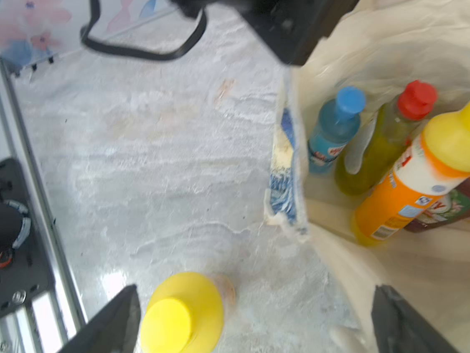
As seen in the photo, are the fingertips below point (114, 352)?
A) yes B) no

B

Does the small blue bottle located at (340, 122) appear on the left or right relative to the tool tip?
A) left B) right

B

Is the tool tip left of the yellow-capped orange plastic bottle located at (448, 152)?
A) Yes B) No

A

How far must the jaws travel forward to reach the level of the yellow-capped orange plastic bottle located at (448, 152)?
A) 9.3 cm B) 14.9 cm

B

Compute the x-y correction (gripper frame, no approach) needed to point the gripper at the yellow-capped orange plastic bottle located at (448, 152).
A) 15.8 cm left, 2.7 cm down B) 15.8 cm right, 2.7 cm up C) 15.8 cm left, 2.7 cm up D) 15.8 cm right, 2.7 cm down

D

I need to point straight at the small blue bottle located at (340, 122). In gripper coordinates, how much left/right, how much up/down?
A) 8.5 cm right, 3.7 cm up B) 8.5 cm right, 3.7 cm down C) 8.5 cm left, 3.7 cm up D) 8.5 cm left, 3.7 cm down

B

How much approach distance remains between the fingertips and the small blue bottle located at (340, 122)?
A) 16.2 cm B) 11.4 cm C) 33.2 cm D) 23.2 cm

D

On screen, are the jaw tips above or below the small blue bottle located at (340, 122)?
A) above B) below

B

